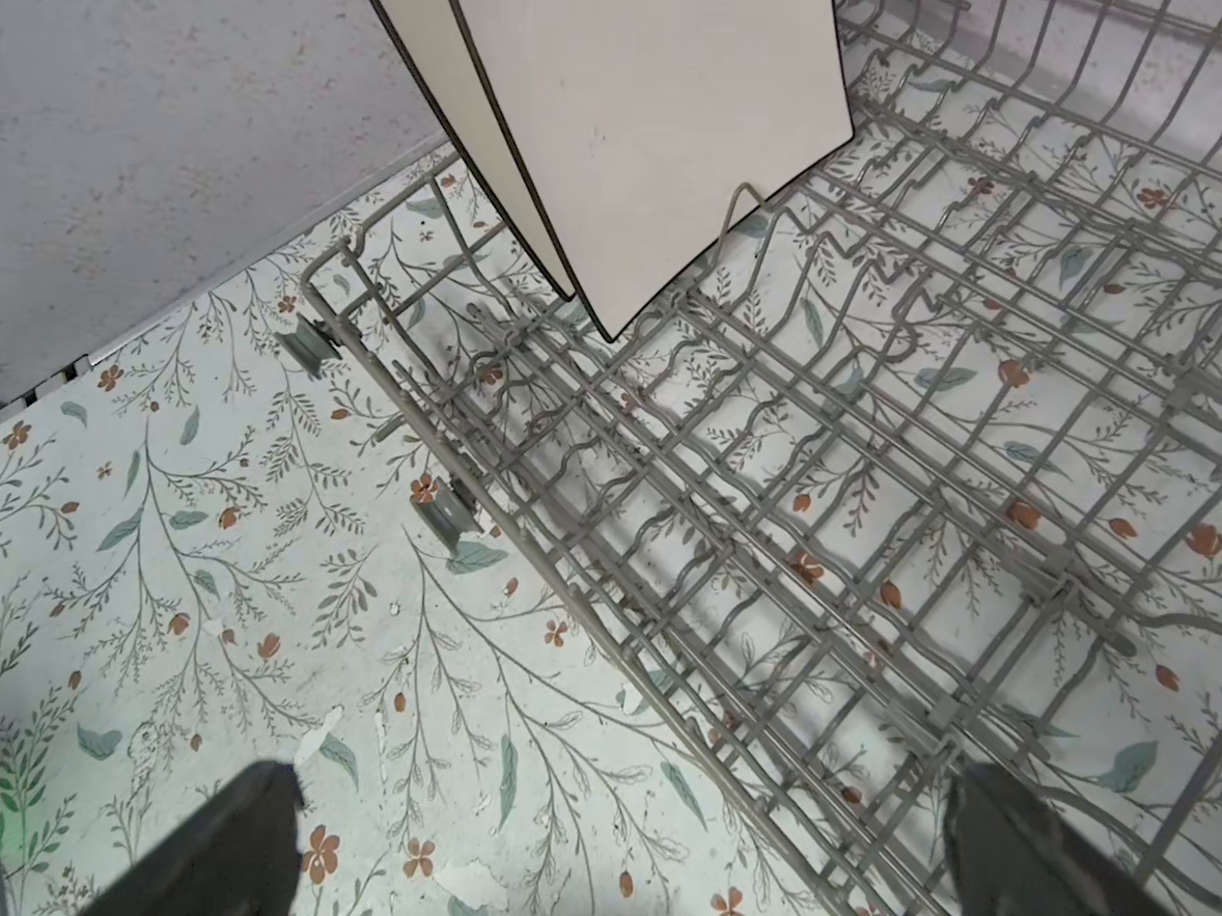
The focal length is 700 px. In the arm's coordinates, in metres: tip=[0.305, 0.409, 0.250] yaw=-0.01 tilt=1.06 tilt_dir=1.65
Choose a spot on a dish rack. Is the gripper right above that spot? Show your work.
Dish rack: pixel (867, 494)
Going straight down, the gripper lands at: (715, 865)
Error right in the picture ≈ 0.088 m
Error up in the picture ≈ 0.146 m
Picture right, in the arm's axes = (cos(yaw), sin(yaw)) = (cos(-0.01), sin(-0.01)) = (1.000, -0.010)
Picture up, in the arm's axes = (-sin(yaw), cos(yaw)) = (0.010, 1.000)
Move = error right × picture right + error up × picture up = 0.088 × (1.000, -0.010) + 0.146 × (0.010, 1.000) = (0.089, 0.145) m
Goal = tip + move = (0.305, 0.409) + (0.089, 0.145) = (0.394, 0.554) m
Distance to move = √(0.089² + 0.145²) = 0.170 m
Lined up (within 0.02 m)? 0.170 ≥ 0.02, so no
